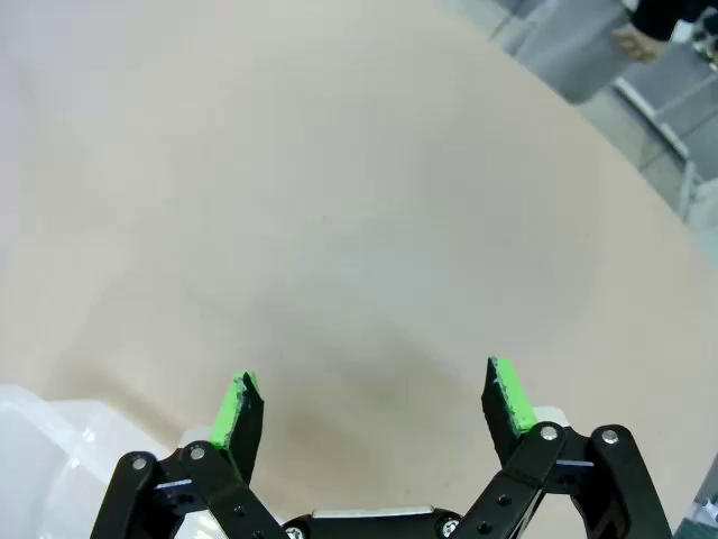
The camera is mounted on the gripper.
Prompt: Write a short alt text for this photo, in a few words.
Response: Open black gripper with green-tipped fingers over a bare pale table

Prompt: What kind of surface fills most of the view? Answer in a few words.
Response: A plain, pale beige tabletop

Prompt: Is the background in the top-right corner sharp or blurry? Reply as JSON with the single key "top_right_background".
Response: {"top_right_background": "blurry"}

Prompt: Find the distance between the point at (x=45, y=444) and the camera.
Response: 20.4 centimeters

